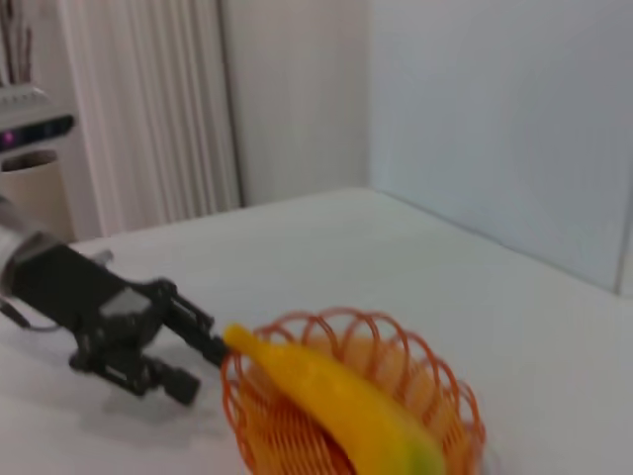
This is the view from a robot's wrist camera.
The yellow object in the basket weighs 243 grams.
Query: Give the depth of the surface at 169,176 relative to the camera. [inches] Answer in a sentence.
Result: The camera sees the surface at 169,176 at a depth of 64.2 inches.
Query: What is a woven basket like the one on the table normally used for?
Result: It is normally used for holding or carrying things such as fruit or bread.
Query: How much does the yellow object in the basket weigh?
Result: It weighs 243 grams.
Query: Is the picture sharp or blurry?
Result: Blurry and soft
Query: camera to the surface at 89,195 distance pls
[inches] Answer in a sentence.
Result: The surface at 89,195 sits 66.2 inches from the camera.
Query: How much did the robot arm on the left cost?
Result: The photo can't tell us what the robot arm cost.
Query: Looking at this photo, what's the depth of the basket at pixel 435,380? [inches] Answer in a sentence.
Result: The estimated depth of the basket at pixel 435,380 from the camera is 13.7 inches.
